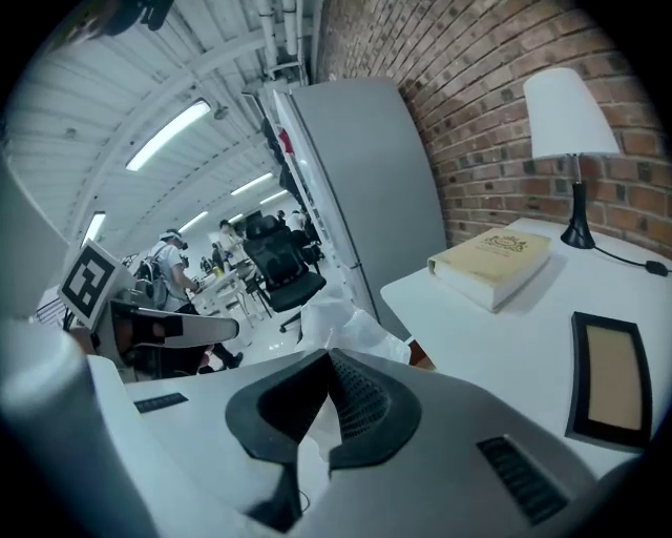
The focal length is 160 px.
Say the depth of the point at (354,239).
65.6 centimeters
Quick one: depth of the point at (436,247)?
73.4 centimeters
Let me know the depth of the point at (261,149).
274.3 centimeters
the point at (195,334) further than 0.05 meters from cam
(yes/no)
yes
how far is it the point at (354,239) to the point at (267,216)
118.1 centimeters
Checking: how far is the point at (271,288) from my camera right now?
154.6 centimeters
